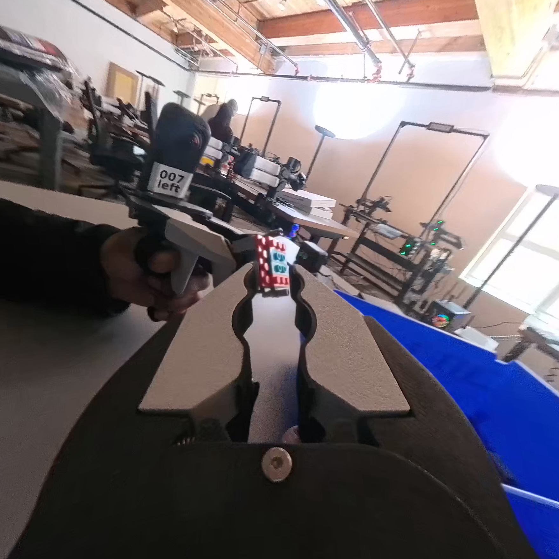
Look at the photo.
Query: Distance of the assembly at [272, 267] from the lens?
Result: It's roughly 0.16 m from the lens.
Query: Distance of pixel [509, 174] from the lens?
Result: It's roughly 3.02 m from the lens.
Query: Distance of pixel [480, 19] from the lens?
Result: It's roughly 2.31 m from the lens.
Query: Distance of pixel [162, 184] from the lens?
Result: It's roughly 0.26 m from the lens.
Query: Distance of pixel [407, 112] from the lens?
Result: It's roughly 3.76 m from the lens.
Query: Distance of pixel [503, 94] from the lens?
Result: It's roughly 3.07 m from the lens.
